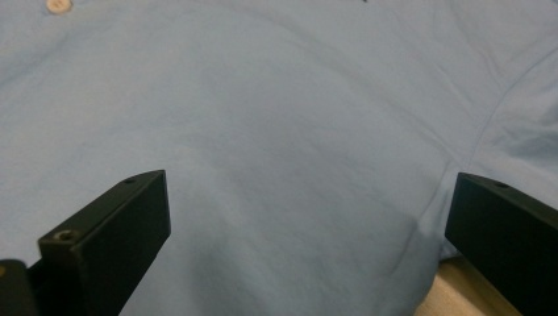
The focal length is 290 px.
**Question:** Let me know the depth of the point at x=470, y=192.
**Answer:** 8.3 centimeters

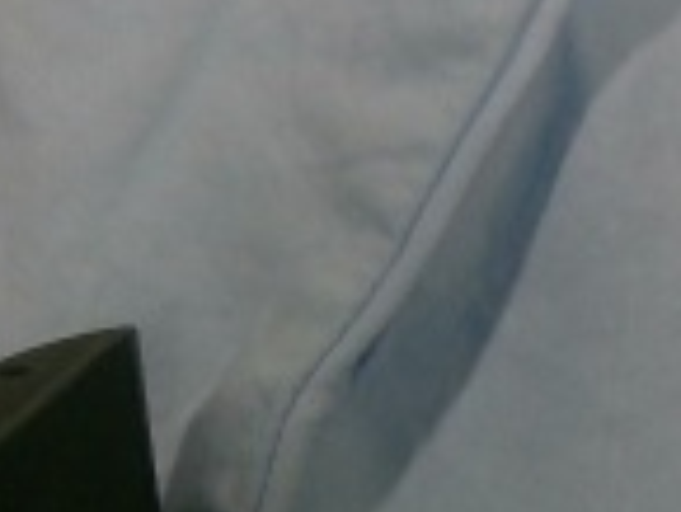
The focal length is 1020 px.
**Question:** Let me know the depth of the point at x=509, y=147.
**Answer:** 10.1 centimeters

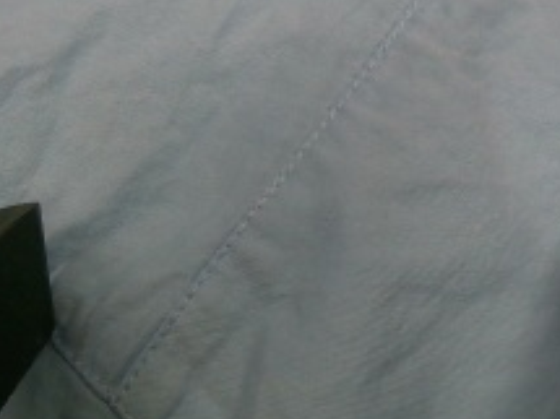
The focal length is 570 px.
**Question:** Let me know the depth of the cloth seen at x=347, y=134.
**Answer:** 12.1 centimeters

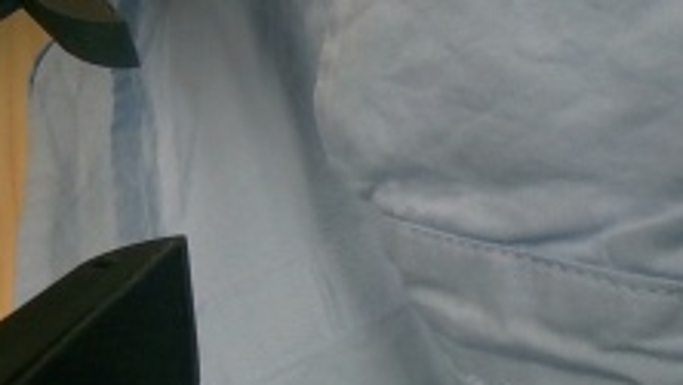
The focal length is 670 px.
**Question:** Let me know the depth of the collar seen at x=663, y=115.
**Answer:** 8.7 centimeters

